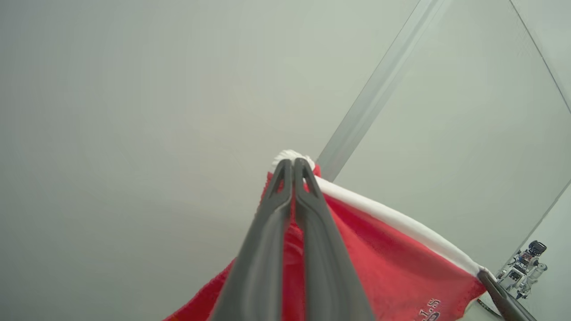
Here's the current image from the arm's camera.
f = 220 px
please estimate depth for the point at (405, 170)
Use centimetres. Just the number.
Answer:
50.5
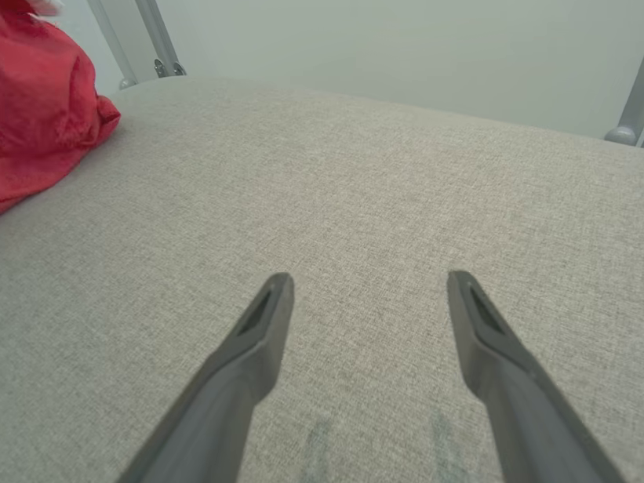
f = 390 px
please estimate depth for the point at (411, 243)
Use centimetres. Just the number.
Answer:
22.3
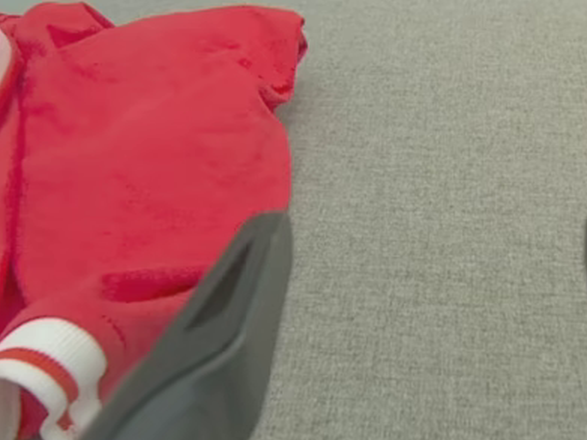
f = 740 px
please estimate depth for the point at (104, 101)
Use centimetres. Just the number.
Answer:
30.4
